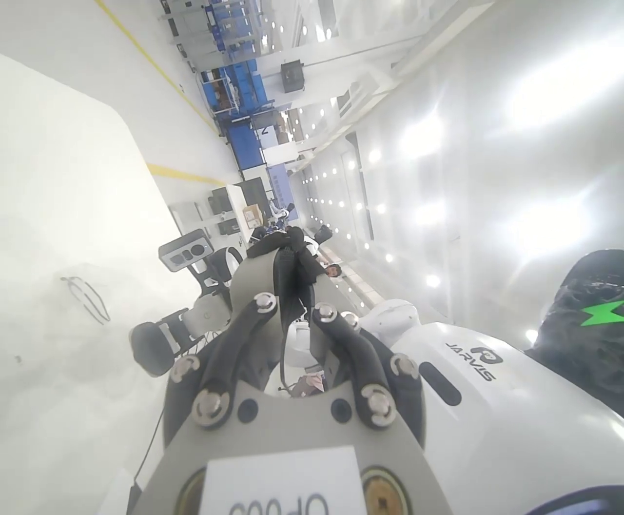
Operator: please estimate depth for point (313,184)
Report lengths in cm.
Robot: About 668.3 centimetres.
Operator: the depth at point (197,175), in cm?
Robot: The camera is 300.1 centimetres from point (197,175).
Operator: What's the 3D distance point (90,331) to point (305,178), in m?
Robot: Approximately 6.847 metres.
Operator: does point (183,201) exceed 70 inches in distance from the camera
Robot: Yes
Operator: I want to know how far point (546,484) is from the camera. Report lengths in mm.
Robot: Somewhere near 213 millimetres.
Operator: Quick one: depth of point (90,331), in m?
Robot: It's about 0.336 metres away.
